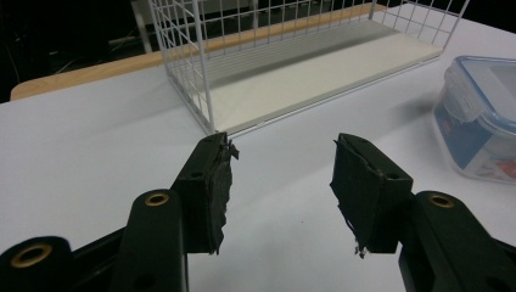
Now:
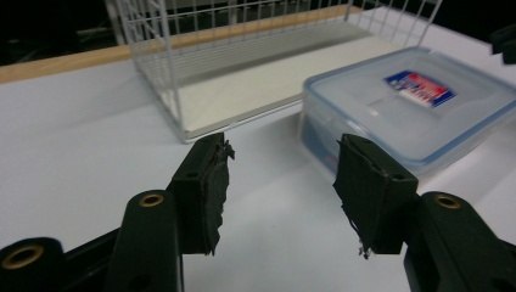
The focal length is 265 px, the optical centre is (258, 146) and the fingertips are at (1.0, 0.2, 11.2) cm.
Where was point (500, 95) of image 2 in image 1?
out of view
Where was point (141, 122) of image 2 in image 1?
[173, 123]
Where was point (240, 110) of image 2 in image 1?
[267, 110]
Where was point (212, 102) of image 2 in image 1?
[240, 103]
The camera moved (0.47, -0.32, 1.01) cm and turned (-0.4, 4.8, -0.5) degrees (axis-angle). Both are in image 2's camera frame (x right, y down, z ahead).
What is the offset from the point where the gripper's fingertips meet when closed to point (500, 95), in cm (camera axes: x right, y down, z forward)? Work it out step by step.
Same point in image 1: out of view, so can't triangulate
Estimated depth ≈ 24.2 cm
Right of the camera ≈ 22.4 cm
Down from the camera ≈ -4.7 cm
Offset = (right, down, depth) − fingertips = (22.4, -4.7, 24.2) − (1.0, 0.2, 11.2) = (21.4, -4.9, 13.0) cm
Between the fingers? no
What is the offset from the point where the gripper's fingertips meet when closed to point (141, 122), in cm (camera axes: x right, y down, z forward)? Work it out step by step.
Same point in image 1: (173, 123)
Lens distortion: small
Corrected for the turn = (173, 123) rotated by (0.4, -4.8, 0.5) degrees = (148, 120)
Disparity in x = 148 − 141 = 7 px, too small to triangulate
Estimated depth ≈ 28.7 cm
Right of the camera = (x − centre x) × depth ÷ focal length = (141 − 258) × 28.7 ÷ 265 = -12.7 cm
Down from the camera = (y − centre y) × depth ÷ focal length = (122 − 146) × 28.7 ÷ 265 = -2.6 cm
Offset = (right, down, depth) − fingertips = (-12.7, -2.6, 28.7) − (1.0, 0.2, 11.2) = (-13.7, -2.8, 17.5) cm
Between the fingers? no
